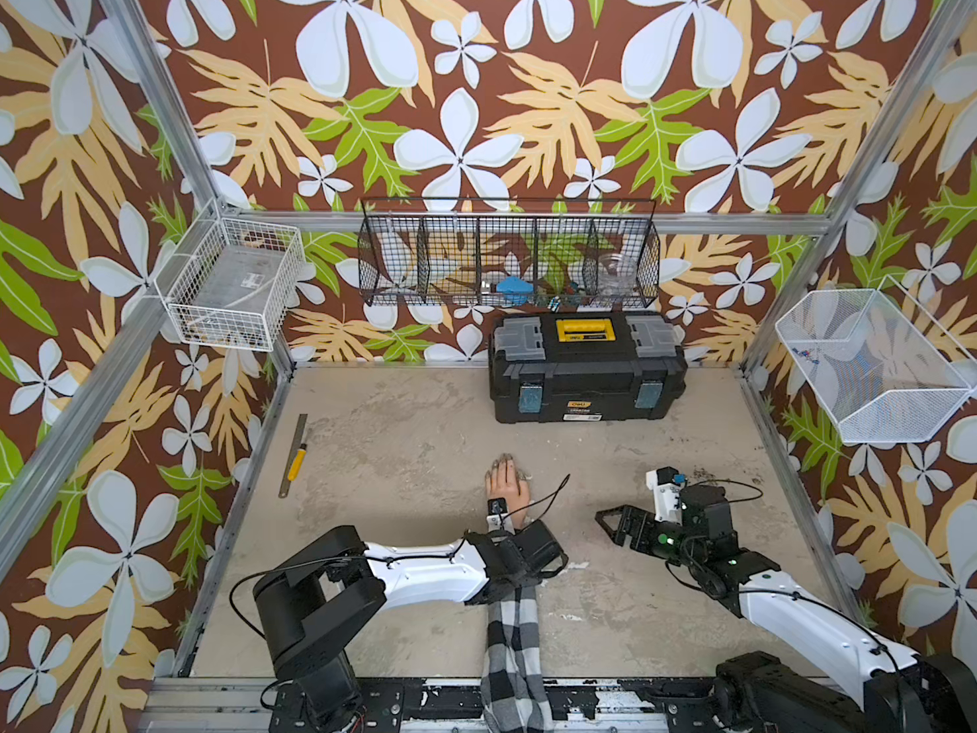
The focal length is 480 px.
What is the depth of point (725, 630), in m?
0.838
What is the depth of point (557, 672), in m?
0.798
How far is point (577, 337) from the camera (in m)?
1.034
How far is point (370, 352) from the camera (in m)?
1.248
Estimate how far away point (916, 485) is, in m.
0.765
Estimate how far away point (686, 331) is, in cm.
119.5
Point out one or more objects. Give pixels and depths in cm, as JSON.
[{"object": "black toolbox yellow handle", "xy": [593, 365], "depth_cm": 99.0}, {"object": "white wire basket", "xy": [229, 283], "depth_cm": 86.8}, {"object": "black wire basket", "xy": [553, 253], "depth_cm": 99.5}, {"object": "white mesh basket", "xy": [884, 369], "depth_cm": 83.1}, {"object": "blue object in basket", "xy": [512, 287], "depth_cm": 96.2}]
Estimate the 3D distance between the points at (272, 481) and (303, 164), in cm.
62.8
